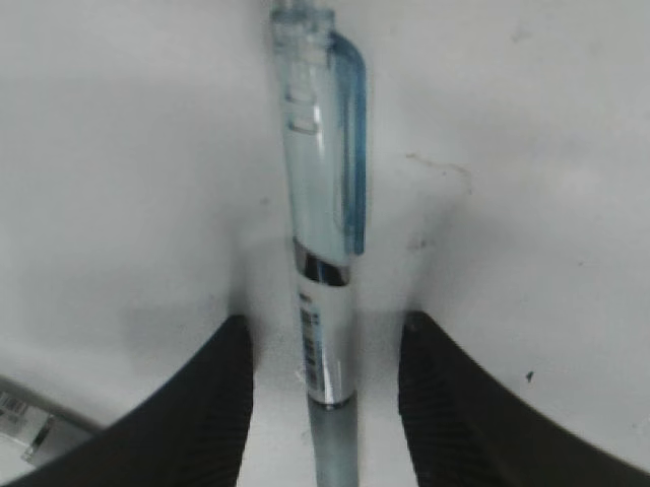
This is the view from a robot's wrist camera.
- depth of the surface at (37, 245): 10.7 centimeters.
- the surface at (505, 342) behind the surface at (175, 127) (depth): 2.5 centimeters.
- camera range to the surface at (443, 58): 9.1 centimeters.
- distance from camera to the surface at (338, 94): 8.7 centimeters.
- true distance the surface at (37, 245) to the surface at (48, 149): 2.3 centimeters.
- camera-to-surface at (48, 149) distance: 9.8 centimeters.
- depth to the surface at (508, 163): 10.1 centimeters.
